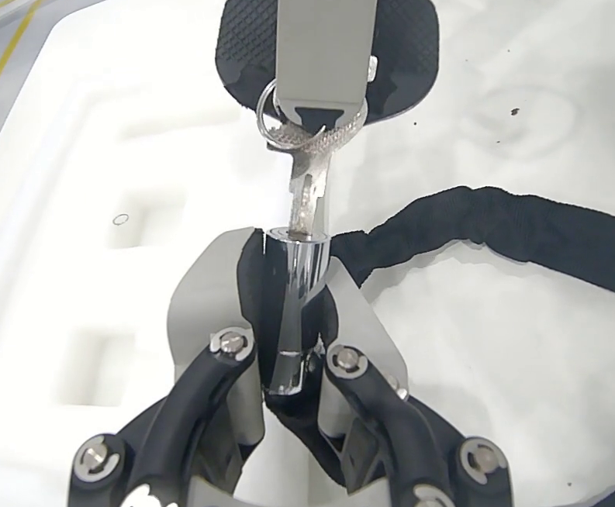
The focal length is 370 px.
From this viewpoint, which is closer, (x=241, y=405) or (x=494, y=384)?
(x=241, y=405)

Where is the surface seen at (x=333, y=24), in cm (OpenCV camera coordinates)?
(0.6, -4.9, 8.0)

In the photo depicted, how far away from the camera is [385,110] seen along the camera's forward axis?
0.319 ft

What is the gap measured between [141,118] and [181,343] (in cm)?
24.5

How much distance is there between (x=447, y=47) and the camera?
0.295m

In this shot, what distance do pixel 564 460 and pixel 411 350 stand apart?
0.076 m

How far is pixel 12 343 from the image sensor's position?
200mm

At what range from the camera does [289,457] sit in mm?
165

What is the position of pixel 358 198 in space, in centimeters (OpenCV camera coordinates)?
(3.3, -3.5, 24.1)

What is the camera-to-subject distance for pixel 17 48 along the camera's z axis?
2112 mm

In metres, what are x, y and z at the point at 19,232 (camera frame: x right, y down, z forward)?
(-0.199, -0.015, 0.243)

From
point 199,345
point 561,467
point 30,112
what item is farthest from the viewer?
point 30,112

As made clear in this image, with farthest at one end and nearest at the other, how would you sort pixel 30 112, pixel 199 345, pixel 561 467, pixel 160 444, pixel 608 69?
1. pixel 30 112
2. pixel 608 69
3. pixel 561 467
4. pixel 199 345
5. pixel 160 444

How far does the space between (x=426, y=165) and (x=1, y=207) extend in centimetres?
35.7

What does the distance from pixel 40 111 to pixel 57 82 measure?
0.046m

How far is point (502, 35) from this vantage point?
289mm

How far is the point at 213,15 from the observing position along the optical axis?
0.390 meters

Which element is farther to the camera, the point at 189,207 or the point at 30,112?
the point at 30,112

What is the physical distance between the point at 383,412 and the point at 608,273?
6.57 inches

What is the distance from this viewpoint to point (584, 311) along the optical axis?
0.581ft

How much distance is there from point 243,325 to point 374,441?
0.040 metres

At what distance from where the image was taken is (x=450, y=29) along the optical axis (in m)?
0.305

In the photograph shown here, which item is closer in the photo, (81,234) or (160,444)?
(160,444)
